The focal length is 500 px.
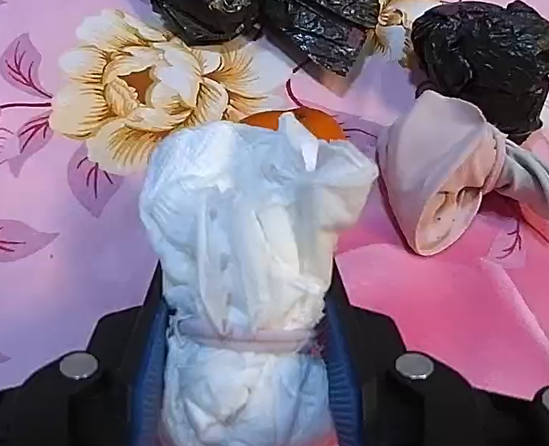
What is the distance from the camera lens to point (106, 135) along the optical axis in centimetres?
18.3

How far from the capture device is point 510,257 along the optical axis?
183 millimetres

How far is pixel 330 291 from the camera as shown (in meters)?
0.102

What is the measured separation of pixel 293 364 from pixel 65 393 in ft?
0.147

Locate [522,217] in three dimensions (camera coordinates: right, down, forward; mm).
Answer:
(109, 1, 199)

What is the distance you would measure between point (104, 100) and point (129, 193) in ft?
0.168

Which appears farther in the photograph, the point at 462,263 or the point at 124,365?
the point at 462,263

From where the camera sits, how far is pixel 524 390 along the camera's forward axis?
0.147 metres

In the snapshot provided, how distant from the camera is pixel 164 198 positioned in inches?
4.05

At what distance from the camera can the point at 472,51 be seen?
0.190 metres

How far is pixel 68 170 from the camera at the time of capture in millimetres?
167

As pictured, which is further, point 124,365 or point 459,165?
point 459,165

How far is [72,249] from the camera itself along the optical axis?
0.493ft

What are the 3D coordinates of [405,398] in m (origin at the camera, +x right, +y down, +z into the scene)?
(0.022, 0.030, 0.077)

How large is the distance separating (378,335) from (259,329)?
23 mm

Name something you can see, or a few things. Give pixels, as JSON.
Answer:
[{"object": "orange", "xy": [310, 124]}]

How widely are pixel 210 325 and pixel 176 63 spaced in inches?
6.19

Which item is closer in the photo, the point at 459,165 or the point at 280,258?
the point at 280,258
